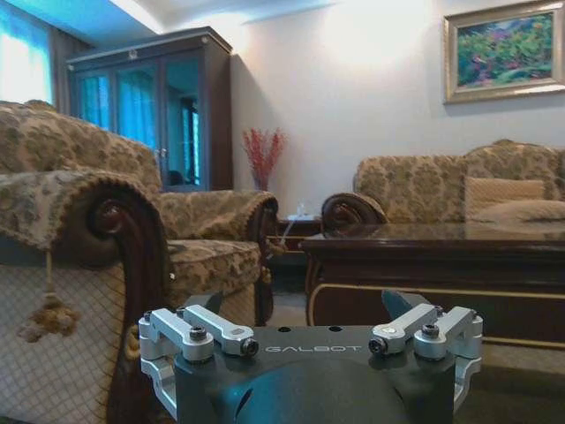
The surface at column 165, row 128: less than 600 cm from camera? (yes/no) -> yes
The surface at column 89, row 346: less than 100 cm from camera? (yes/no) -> yes
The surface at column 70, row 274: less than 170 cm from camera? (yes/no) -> yes
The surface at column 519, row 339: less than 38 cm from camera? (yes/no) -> no
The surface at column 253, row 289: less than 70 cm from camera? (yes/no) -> no
